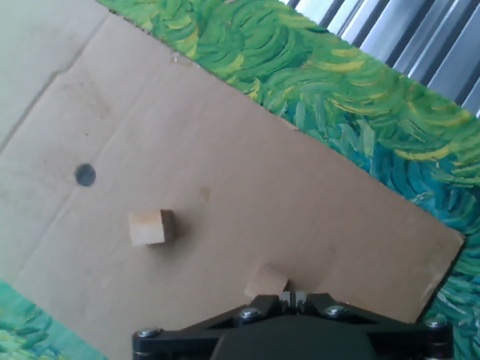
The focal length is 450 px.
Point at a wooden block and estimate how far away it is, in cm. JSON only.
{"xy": [150, 224], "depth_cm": 41.9}
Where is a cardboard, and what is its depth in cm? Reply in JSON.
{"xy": [190, 151], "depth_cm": 45.5}
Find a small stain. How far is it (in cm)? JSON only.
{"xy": [85, 173], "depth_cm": 45.6}
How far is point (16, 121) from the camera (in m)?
0.463
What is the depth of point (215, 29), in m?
0.472
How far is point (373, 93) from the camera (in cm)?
46.1
